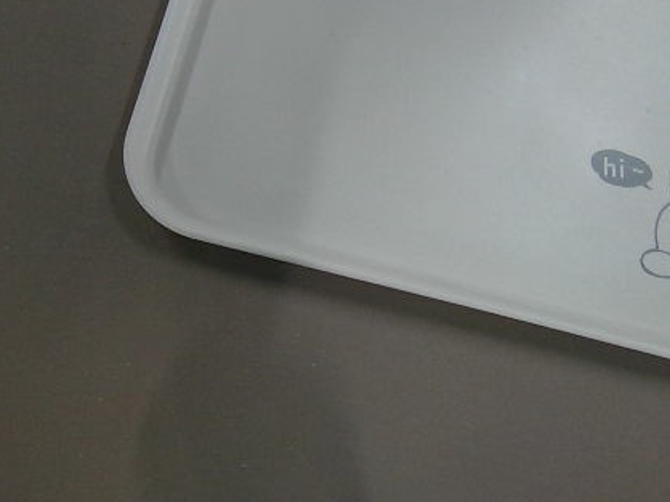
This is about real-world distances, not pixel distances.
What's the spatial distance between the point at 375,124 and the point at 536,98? Roughly 7.4 cm
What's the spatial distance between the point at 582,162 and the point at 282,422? Roughly 16.9 cm
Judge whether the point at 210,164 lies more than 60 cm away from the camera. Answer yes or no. No
